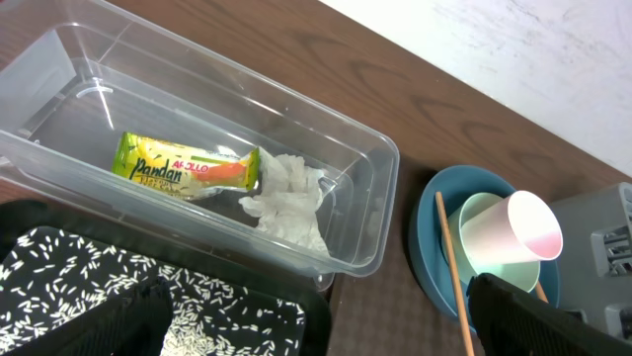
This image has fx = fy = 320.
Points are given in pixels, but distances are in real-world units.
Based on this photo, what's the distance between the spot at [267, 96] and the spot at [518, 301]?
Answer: roughly 10.1 inches
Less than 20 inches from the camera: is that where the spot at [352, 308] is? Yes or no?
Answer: yes
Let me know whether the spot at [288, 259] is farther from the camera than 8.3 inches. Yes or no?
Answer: yes
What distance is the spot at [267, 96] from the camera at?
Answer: roughly 11.4 inches
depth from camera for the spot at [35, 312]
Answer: roughly 9.4 inches
